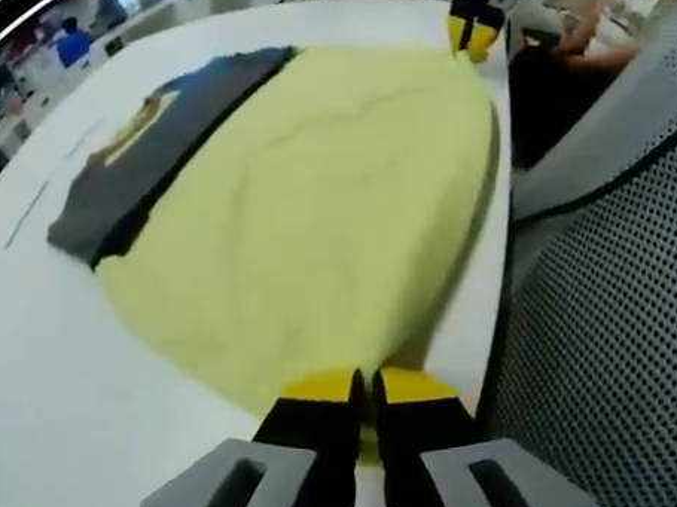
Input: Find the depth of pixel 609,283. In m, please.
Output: 0.094 meters
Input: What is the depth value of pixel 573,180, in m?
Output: 0.132 meters
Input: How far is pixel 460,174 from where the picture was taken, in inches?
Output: 7.0 inches
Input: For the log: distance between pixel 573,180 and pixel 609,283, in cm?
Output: 6.6 centimeters
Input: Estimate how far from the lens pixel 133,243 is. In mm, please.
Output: 203 millimeters
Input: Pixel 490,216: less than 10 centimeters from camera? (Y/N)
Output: N
